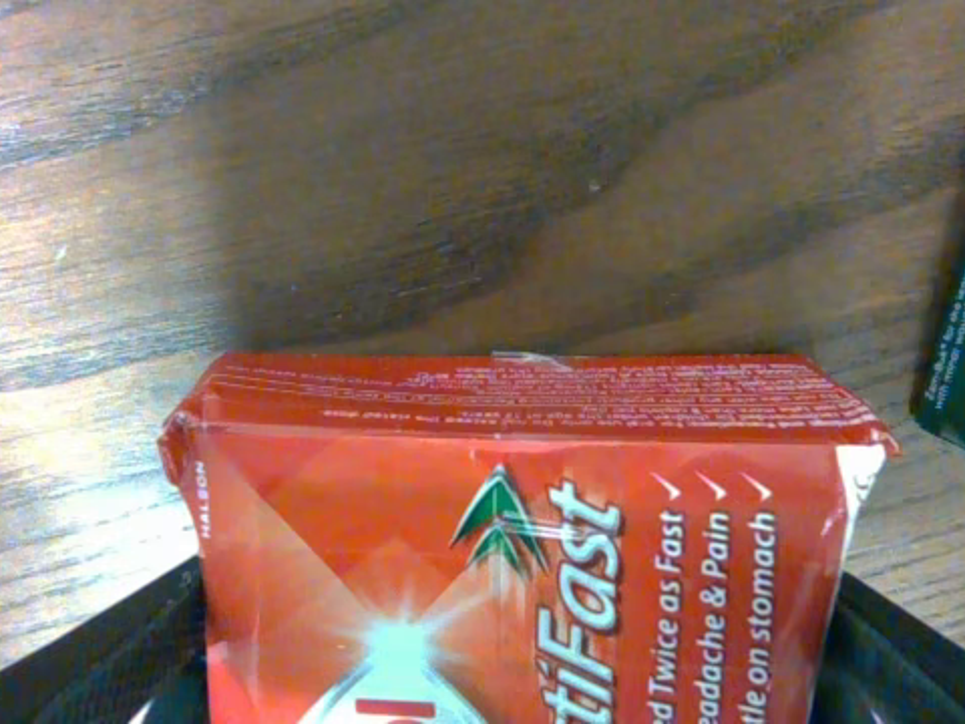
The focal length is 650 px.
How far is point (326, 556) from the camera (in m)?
0.069
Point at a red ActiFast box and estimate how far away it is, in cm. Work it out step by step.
Position in the image: (523, 535)
Opposite edges: (199, 538), (847, 541)
Size in pixels = sqrt((847 - 199)**2 + (541 - 538)**2) = 648 px
True size ~ 6.9 cm
Depth = focal length * true size / size in pixels = 650 * 6.9 / 648 = 6.9 cm
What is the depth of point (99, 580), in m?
0.108
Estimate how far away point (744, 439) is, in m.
0.068
